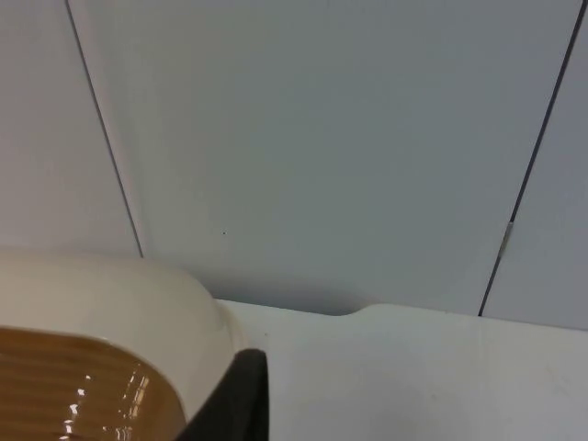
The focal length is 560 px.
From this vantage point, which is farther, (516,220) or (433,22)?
(516,220)

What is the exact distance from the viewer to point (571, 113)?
444 mm

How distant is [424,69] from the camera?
1.450 ft

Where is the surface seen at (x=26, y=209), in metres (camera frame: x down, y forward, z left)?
(-0.031, 0.662, 0.312)

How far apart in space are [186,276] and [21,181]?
0.33m

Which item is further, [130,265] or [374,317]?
[374,317]

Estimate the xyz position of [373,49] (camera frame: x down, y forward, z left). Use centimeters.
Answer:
(-14.6, 43.8, -6.3)

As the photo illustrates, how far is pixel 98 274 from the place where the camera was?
36.1cm

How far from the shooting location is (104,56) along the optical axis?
1.614 ft

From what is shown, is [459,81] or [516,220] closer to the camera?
[459,81]

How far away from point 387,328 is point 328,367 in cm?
8.4

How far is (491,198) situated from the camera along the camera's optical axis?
0.52 meters

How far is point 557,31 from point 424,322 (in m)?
0.34

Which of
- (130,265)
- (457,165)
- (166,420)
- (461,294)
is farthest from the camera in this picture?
(461,294)

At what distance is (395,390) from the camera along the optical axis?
1.860 feet

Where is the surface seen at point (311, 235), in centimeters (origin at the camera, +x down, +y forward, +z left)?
(-0.1, 59.8, -2.0)

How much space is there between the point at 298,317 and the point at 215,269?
116mm

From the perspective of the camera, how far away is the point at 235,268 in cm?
66.3

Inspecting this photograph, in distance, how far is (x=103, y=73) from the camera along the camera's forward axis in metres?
0.51

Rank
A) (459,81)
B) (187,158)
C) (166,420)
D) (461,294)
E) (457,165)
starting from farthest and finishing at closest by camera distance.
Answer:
1. (461,294)
2. (187,158)
3. (457,165)
4. (459,81)
5. (166,420)

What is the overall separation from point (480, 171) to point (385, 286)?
7.31 inches

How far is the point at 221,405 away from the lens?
0.09 meters

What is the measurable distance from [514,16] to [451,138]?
0.11 metres
